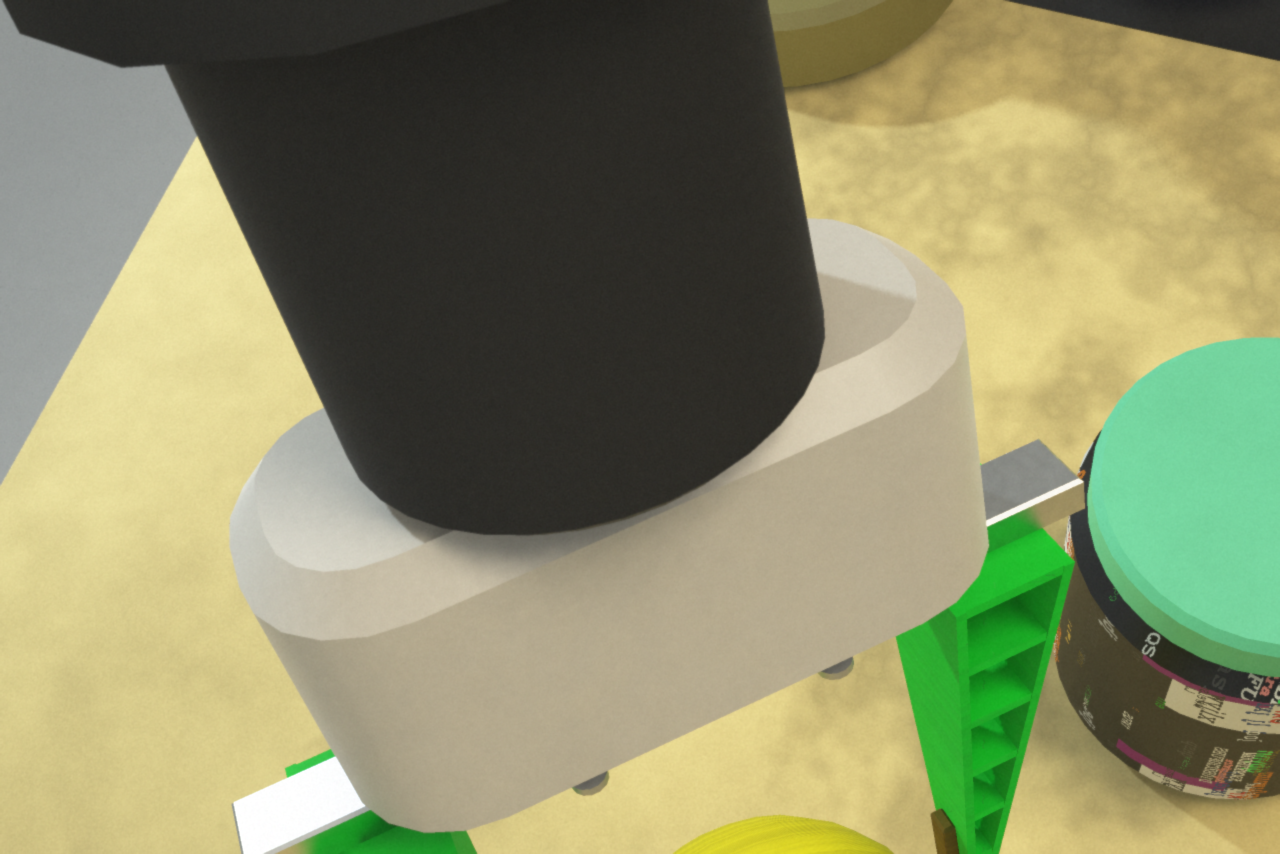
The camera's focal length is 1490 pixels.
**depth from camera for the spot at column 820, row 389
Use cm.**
Looks like 16.1 centimeters.

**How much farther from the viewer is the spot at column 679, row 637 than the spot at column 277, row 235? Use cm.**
Close to 3.6 centimeters.

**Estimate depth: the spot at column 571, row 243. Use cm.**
About 12.7 centimeters from the camera.

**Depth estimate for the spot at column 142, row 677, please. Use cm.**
That's 45.4 centimeters.

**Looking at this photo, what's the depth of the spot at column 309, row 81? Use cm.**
Around 11.7 centimeters.

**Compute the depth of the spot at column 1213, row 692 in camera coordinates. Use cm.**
Somewhere near 31.7 centimeters.

